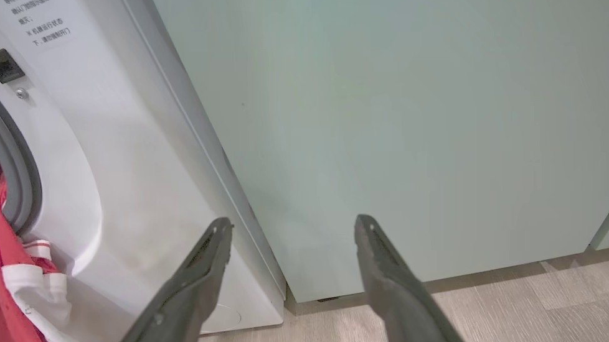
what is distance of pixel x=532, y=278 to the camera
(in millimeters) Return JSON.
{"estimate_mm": 499}
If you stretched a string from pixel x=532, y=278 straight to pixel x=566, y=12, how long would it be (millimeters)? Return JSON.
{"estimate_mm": 445}
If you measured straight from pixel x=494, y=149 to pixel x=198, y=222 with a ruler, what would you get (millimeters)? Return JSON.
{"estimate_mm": 296}
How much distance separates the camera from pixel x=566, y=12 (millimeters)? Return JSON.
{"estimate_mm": 214}
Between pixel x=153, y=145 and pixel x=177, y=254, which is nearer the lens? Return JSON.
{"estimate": "pixel x=153, y=145"}
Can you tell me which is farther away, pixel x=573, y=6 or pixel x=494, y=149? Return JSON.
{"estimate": "pixel x=494, y=149"}
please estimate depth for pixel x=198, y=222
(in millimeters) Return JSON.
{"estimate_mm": 311}
